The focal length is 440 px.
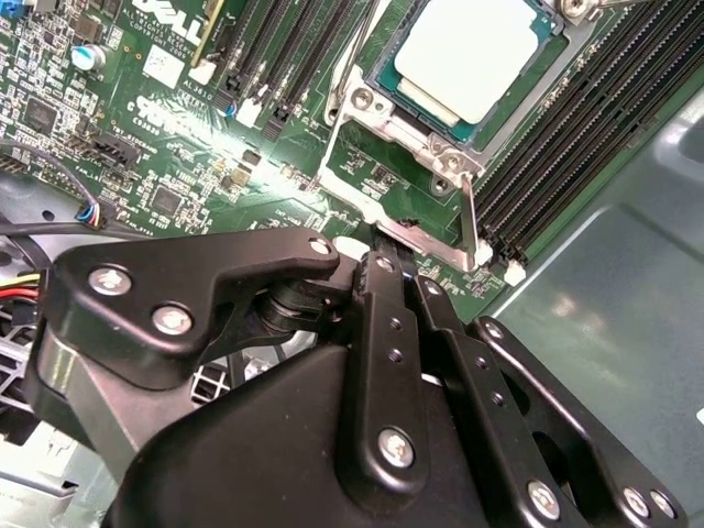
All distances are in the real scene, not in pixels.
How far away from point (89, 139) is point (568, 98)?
0.200 metres

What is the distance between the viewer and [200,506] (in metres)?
0.049

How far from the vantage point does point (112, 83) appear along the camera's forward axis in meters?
0.172

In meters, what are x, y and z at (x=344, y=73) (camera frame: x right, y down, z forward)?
(-0.002, -0.074, 0.170)

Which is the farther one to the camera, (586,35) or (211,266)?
(586,35)

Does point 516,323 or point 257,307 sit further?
point 516,323

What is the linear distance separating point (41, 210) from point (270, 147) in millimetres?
123

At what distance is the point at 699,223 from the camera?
151mm

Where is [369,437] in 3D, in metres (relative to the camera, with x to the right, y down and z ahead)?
(0.003, 0.025, 0.062)

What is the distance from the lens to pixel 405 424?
68 mm

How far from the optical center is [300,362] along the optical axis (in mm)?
80

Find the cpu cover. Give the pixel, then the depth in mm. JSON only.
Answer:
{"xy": [369, 110], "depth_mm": 175}

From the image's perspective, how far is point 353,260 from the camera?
0.133 m

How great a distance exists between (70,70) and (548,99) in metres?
0.191

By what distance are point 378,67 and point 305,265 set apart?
0.320ft

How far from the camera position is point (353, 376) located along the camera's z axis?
0.254 ft

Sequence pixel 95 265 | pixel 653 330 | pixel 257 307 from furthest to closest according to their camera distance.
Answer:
pixel 653 330
pixel 257 307
pixel 95 265

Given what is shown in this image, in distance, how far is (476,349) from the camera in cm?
10.1
